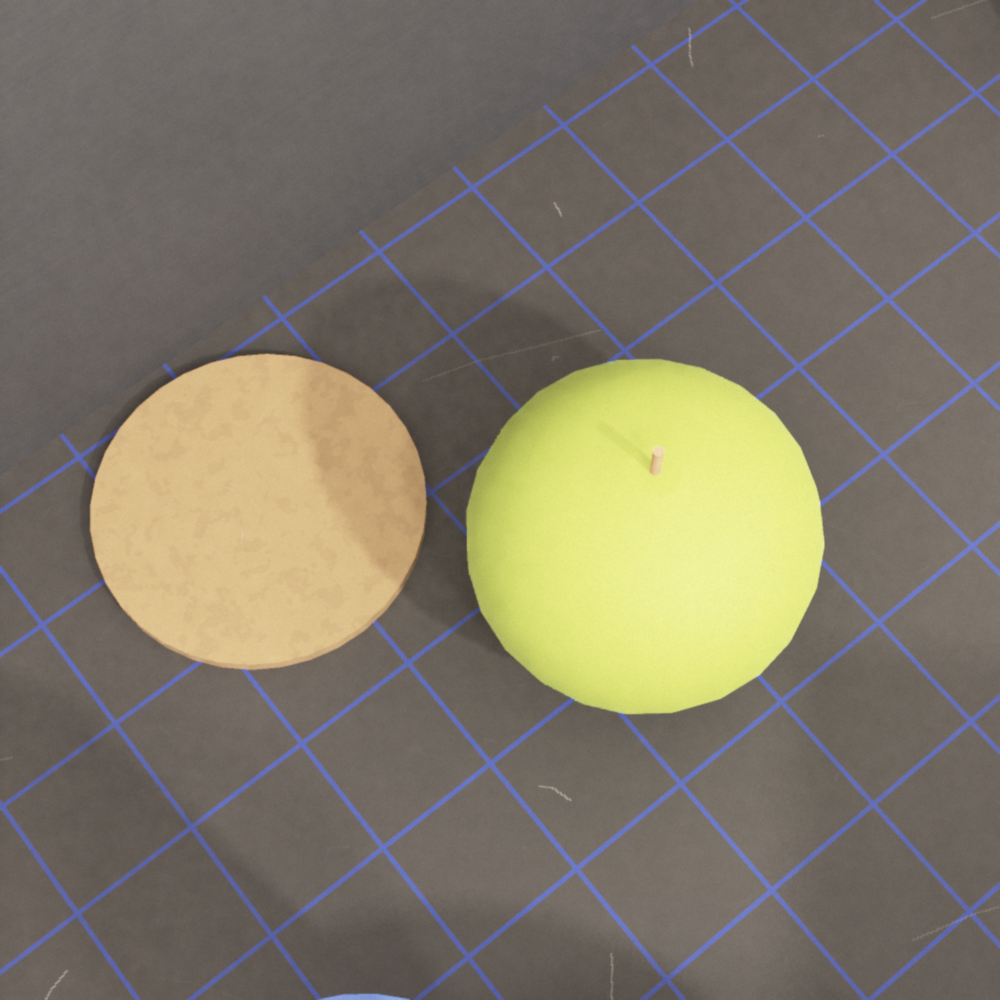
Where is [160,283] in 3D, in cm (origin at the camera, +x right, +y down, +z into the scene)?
(-8.5, -5.4, 44.6)

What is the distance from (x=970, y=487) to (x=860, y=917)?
0.382 feet

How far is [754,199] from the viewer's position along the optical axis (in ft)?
1.629

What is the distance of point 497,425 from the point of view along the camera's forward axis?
0.470 metres

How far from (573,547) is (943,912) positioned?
13.1 cm

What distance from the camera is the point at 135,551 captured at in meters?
0.453

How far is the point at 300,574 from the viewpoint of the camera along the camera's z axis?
450 mm

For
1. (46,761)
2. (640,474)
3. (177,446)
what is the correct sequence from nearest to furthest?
(640,474) < (46,761) < (177,446)

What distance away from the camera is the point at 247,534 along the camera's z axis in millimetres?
454

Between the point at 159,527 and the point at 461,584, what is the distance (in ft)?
0.258

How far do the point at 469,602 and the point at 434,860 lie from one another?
66 millimetres

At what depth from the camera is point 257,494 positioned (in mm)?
459

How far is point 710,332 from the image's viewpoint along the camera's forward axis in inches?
18.91

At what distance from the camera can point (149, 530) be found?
1.492ft

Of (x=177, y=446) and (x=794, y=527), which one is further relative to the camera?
(x=177, y=446)

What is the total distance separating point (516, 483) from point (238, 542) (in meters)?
0.095

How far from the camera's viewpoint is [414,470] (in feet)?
1.512

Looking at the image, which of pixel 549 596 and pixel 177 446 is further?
pixel 177 446

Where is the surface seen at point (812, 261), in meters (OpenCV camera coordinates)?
(0.086, -0.065, 0.489)

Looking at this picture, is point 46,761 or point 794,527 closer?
point 794,527

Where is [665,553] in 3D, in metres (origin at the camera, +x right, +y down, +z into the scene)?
(0.035, 0.011, 0.377)

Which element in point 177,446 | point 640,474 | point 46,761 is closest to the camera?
point 640,474

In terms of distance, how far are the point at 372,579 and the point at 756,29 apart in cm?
20.2
